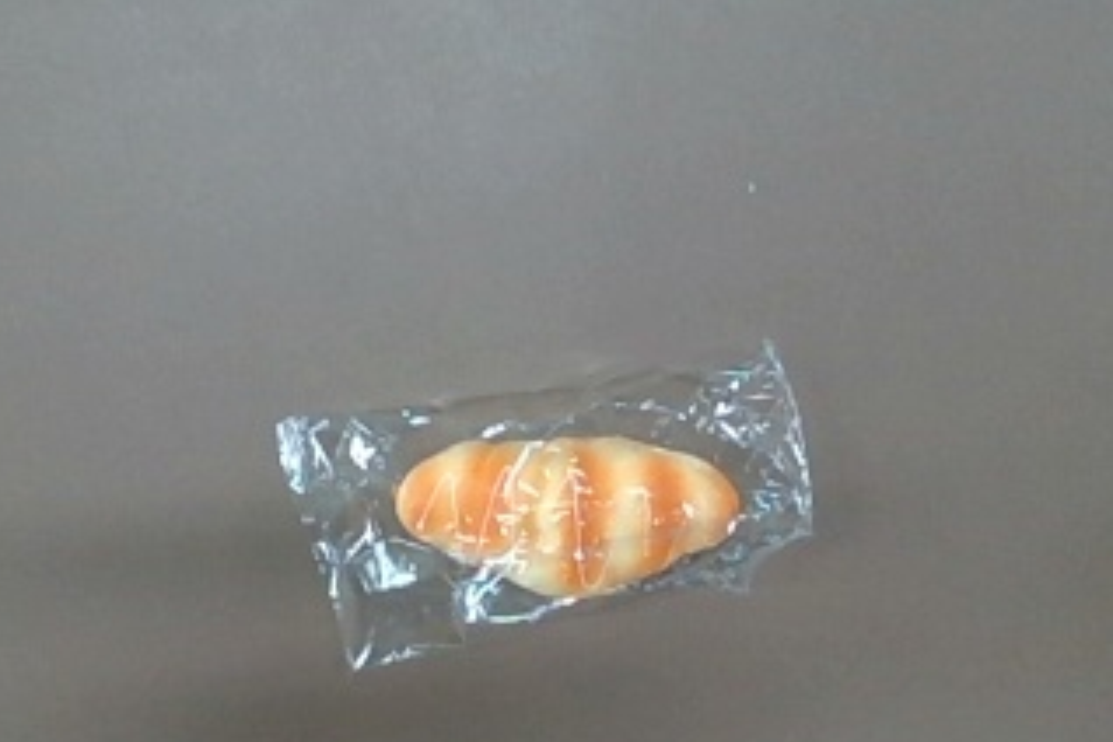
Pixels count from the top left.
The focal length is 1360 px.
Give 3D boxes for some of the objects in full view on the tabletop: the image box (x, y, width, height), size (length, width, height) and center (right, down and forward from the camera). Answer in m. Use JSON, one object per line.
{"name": "plastic wrapped bread roll", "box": [276, 346, 536, 322], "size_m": [0.204, 0.102, 0.019], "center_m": [-0.001, 0.055, 0.543]}

